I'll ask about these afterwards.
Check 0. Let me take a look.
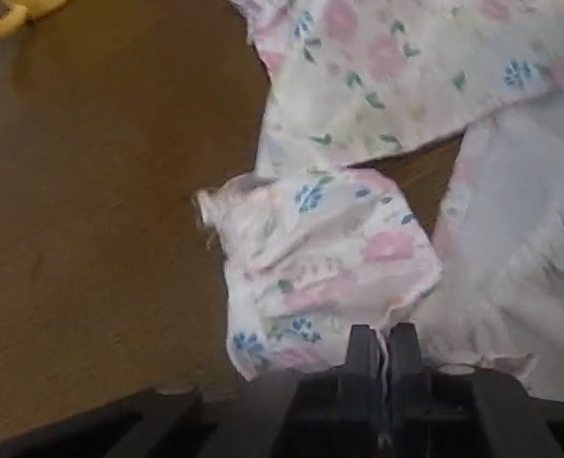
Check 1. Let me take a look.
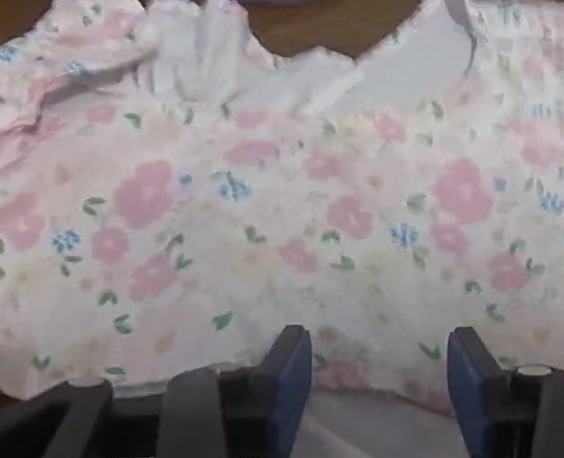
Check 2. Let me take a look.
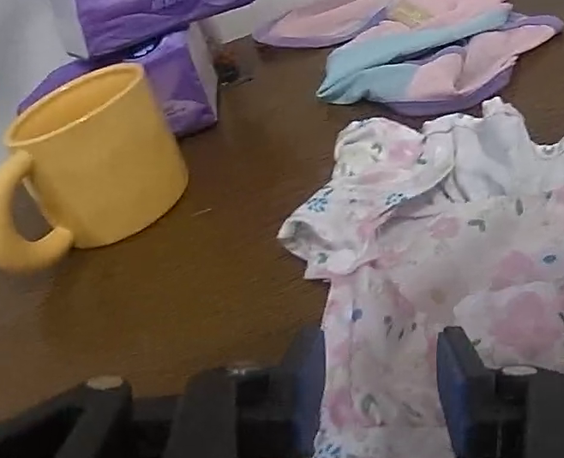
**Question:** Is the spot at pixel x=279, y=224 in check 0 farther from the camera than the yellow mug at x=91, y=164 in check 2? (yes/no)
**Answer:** no

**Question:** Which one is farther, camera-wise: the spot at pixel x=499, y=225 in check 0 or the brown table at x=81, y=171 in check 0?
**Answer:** brown table at x=81, y=171 in check 0

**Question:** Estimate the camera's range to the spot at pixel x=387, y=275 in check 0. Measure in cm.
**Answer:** 17.0

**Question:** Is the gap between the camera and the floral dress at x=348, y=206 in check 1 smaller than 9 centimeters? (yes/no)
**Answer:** no

